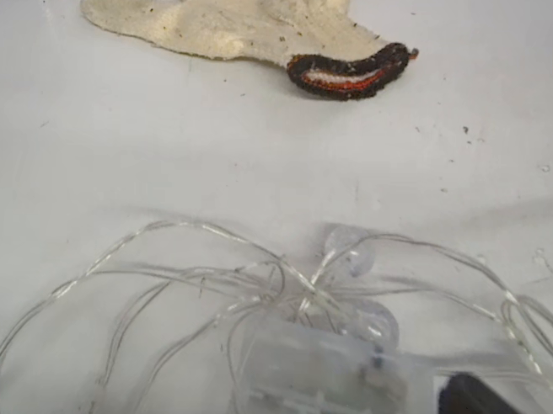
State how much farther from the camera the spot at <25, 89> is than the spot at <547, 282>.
0.06 metres
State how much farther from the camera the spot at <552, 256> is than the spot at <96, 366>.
0.03 metres
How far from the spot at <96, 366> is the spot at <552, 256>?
0.16 metres
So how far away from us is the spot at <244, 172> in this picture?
0.24 metres
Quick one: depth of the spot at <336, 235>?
0.23 metres
